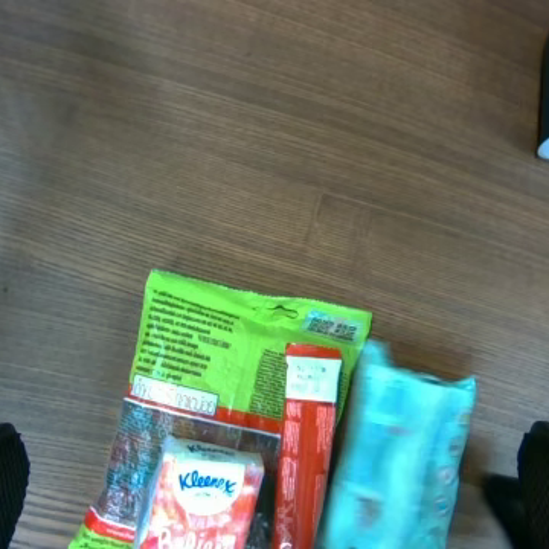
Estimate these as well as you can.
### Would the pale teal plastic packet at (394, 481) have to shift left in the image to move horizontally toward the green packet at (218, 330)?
yes

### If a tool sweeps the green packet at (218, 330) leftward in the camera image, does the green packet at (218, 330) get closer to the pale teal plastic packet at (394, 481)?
no

